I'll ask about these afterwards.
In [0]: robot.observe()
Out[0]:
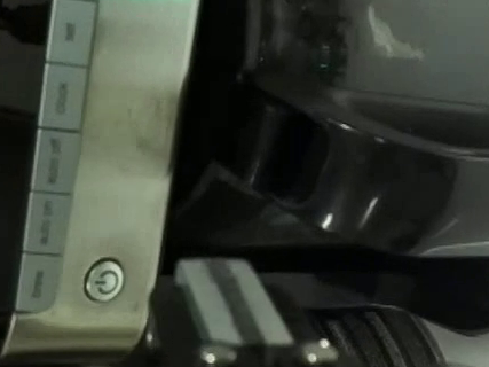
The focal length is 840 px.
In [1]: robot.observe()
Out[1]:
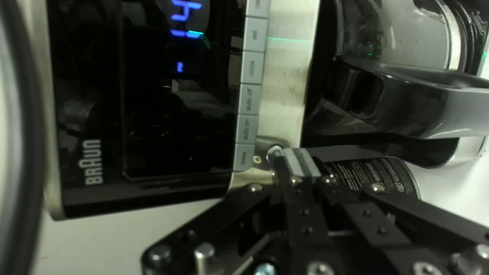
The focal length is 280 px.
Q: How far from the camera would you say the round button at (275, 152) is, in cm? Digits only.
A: 16.8
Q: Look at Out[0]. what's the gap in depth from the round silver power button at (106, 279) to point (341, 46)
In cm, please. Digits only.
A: 6.4
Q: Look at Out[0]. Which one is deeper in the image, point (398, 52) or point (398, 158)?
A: point (398, 52)
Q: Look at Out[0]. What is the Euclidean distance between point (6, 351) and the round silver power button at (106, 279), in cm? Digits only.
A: 3.4
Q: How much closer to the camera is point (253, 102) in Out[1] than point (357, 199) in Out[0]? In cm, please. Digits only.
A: 8.6
